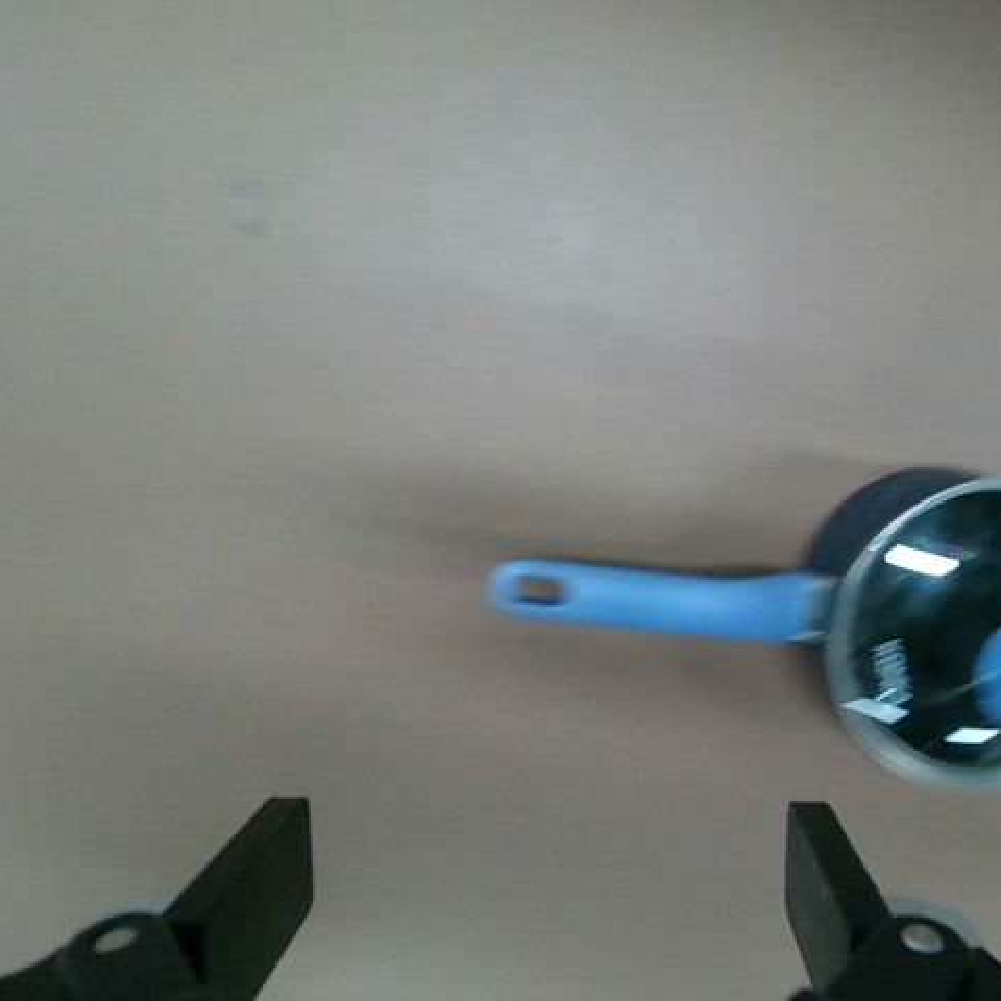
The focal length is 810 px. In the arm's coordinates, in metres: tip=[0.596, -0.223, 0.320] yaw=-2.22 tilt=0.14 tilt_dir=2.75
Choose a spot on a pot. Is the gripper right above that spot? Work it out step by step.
Pot: at (993, 630)
Where the gripper would land: (565, 493)
Offset right in the picture ≈ 0.200 m
Offset up in the picture ≈ -0.044 m
Picture right, in the arm's axes = (cos(yaw), sin(yaw)) = (cos(-2.22), sin(-2.22)) = (-0.605, -0.797)
Picture up, in the arm's axes = (-sin(yaw), cos(yaw)) = (0.797, -0.605)
Move = offset right × picture right + offset up × picture up = 0.200 × (-0.605, -0.797) + (-0.044) × (0.797, -0.605) = (-0.156, -0.133) m
Goal = tip + move = (0.596, -0.223) + (-0.156, -0.133) = (0.440, -0.356) m
Length of the move = √((-0.156)² + (-0.133)²) = 0.205 m
Lined up (within 0.02 m)? 0.205 ≥ 0.02, so no
